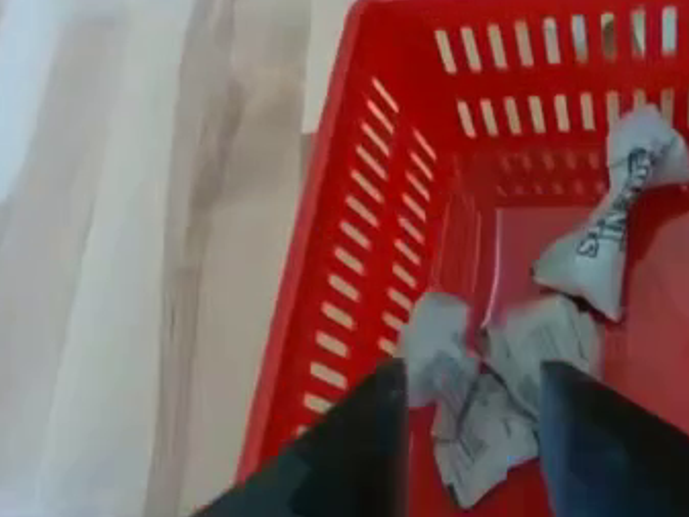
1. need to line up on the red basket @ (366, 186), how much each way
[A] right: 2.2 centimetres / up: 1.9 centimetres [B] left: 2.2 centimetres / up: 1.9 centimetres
B
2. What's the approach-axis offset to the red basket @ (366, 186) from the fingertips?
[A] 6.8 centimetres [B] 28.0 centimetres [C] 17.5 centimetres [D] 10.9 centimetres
A
